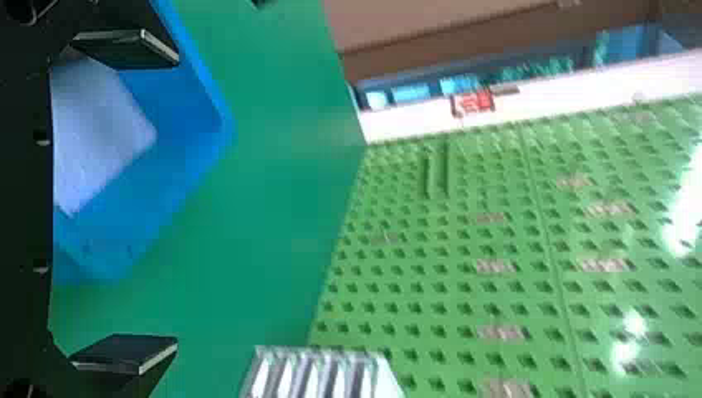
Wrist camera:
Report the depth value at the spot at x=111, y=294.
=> approx. 38.5 cm
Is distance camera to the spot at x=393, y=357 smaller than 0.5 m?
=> no
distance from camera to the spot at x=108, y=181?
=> approx. 37.5 cm
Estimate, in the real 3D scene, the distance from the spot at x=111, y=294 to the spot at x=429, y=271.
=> approx. 60.0 cm
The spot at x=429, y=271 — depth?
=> approx. 79.7 cm
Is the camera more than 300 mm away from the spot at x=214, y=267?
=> yes
